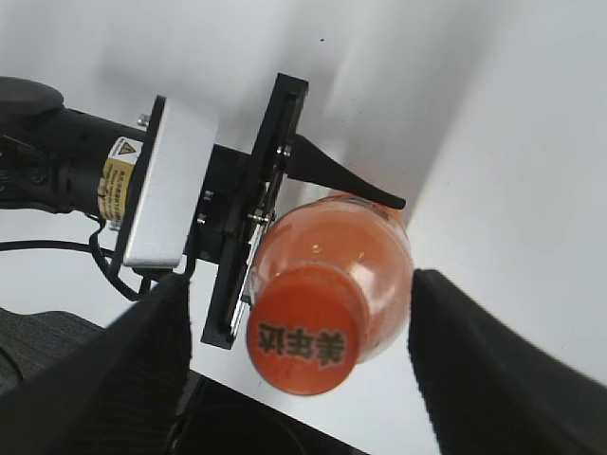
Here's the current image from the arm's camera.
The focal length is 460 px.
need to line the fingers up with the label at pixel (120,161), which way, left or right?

left

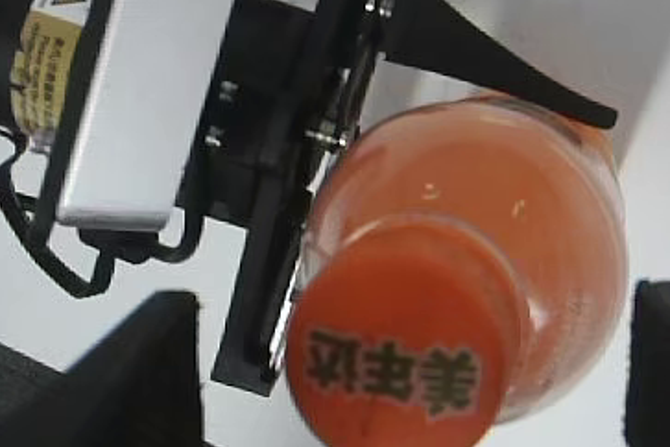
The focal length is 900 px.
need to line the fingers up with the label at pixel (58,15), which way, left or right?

left

